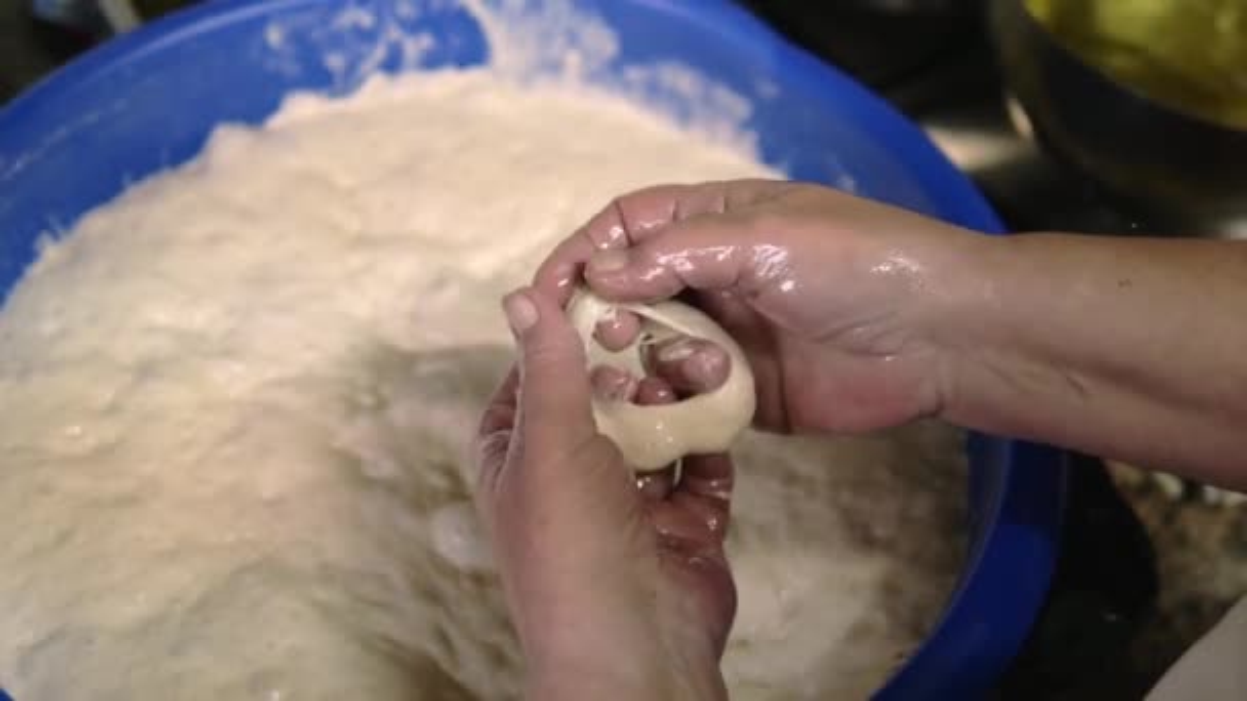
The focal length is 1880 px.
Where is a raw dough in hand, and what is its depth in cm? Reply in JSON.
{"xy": [665, 419], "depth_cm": 61.3}
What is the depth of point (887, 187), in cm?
77.4
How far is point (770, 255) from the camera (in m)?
0.608
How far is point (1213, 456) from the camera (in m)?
0.612
